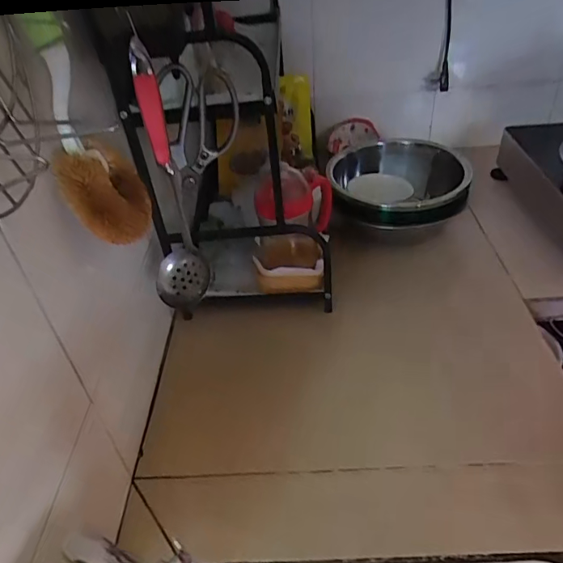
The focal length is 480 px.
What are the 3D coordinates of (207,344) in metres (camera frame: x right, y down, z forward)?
(-0.111, 0.095, 0.721)

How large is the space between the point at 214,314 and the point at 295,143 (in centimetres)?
41.2

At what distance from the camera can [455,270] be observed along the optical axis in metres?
0.850

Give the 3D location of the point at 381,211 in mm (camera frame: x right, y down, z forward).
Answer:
(148, -104, 716)

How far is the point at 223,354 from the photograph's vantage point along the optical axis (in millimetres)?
727

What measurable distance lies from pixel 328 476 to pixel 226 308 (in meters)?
0.282

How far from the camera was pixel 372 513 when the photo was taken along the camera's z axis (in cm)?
51.1

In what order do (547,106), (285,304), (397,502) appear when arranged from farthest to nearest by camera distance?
1. (547,106)
2. (285,304)
3. (397,502)

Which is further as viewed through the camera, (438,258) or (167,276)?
(438,258)

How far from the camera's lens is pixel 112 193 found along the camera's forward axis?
0.384 meters

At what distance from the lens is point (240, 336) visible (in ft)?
2.345

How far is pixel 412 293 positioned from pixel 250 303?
1.083 ft

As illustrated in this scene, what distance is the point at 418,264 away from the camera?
831 millimetres

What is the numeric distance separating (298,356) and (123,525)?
0.330 meters

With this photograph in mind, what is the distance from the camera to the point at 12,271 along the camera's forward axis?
340 mm

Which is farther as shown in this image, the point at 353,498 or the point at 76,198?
the point at 353,498

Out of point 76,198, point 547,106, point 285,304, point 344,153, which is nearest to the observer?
point 76,198

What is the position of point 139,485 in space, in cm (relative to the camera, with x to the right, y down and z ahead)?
(-15.1, 21.7, 51.3)

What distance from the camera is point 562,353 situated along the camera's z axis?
115.8 cm

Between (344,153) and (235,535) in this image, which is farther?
(344,153)

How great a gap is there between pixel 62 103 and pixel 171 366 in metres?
0.449

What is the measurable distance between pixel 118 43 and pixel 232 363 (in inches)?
18.07

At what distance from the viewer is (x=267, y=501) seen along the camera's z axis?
0.515 m
